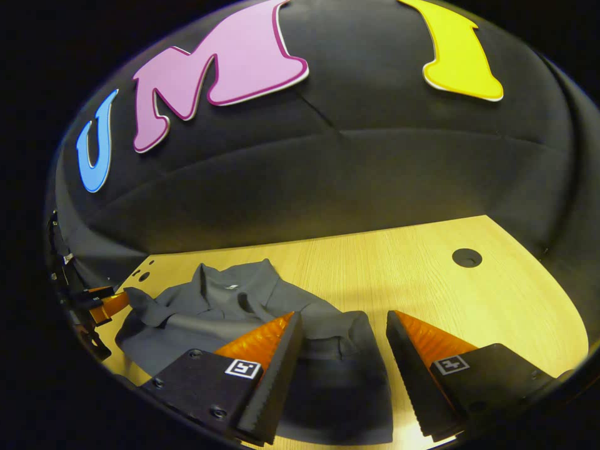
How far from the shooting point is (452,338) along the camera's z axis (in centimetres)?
7.1

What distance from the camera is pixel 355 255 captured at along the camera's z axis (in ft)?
1.089

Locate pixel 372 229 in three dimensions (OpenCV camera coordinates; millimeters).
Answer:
(142, 9, 378)

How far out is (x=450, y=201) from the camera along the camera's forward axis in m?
0.303

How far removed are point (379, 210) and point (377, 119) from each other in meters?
0.184

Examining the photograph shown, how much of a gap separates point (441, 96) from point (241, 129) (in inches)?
11.83

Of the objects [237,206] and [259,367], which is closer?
[259,367]

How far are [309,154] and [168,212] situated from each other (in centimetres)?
35.6

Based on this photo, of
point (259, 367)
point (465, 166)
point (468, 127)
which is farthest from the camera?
point (465, 166)

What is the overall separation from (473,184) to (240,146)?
0.419 metres

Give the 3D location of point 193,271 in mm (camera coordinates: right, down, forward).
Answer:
(-266, 123, 430)

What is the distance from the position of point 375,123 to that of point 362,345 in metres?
0.321

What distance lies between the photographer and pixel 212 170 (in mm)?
316

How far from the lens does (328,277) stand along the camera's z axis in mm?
303

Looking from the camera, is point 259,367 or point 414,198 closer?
point 259,367

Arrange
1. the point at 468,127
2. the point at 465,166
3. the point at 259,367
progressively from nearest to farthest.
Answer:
the point at 259,367 → the point at 468,127 → the point at 465,166

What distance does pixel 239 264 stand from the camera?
0.380m

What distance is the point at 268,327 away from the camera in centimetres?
12.0

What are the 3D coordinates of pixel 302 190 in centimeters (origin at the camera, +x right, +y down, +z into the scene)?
(0.4, -6.5, 33.3)

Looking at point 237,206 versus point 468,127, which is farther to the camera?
point 237,206

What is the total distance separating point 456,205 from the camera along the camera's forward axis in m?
0.306

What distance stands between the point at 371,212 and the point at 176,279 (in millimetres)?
488

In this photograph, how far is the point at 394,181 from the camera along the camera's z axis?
0.297 m
